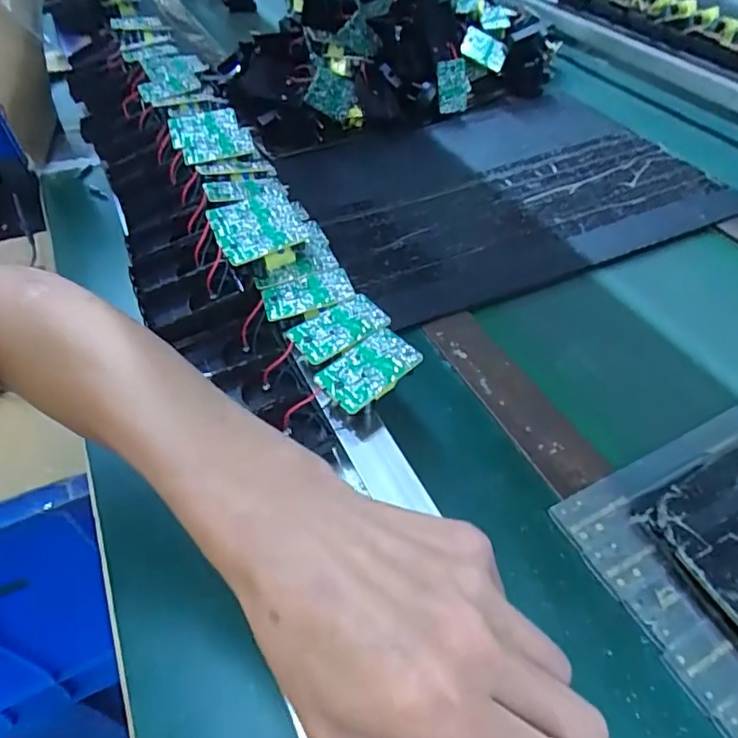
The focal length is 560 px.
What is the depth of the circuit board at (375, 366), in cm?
35.7
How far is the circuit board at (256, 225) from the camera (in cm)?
42.8
